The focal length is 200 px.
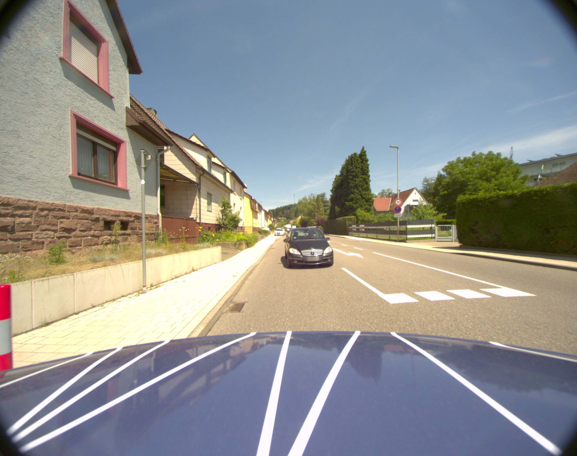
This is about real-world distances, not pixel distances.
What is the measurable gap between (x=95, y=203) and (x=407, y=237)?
725 inches

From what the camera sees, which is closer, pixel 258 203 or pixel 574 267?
pixel 574 267

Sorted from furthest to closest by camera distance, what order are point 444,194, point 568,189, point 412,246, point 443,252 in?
point 444,194
point 412,246
point 443,252
point 568,189

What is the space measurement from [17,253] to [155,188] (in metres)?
5.07

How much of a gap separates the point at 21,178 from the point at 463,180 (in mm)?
55951

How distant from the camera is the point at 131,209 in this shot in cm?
741

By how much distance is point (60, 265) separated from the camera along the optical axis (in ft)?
13.3

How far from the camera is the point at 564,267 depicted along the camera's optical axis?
6.48m

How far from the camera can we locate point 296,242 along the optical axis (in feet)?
28.7

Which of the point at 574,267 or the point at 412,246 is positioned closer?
the point at 574,267

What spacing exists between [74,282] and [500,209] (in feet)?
47.5

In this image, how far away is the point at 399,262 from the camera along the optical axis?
8.77 meters

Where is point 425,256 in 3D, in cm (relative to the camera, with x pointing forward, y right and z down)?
(1027, 689, 131)

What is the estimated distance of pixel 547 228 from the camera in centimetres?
754

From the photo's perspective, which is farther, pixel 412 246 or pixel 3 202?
pixel 412 246

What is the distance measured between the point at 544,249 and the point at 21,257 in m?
15.7

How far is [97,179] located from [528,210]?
52.0ft

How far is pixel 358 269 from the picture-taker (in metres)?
7.63

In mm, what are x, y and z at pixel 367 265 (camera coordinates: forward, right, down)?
(8281, 3187, 1459)

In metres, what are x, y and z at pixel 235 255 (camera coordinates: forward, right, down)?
(11.88, -3.20, 1.46)

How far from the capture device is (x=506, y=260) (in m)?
7.97

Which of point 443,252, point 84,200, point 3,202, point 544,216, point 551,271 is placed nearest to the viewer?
point 3,202

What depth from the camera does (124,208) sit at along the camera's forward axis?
23.2 ft
